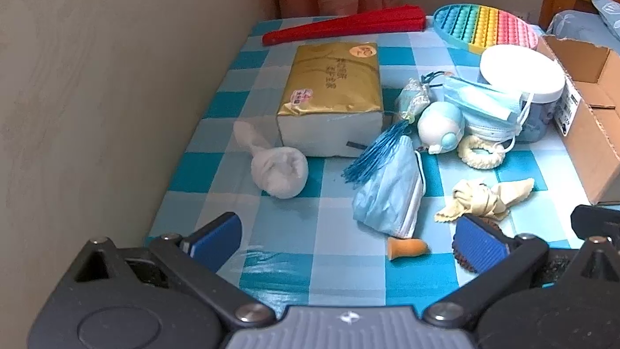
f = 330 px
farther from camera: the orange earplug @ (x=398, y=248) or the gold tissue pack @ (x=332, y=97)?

The gold tissue pack.

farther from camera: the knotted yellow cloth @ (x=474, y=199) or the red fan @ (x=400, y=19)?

The red fan.

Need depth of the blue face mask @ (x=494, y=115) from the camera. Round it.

Maybe 28 centimeters.

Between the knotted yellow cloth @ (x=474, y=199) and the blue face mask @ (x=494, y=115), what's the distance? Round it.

They're about 8 centimeters apart.

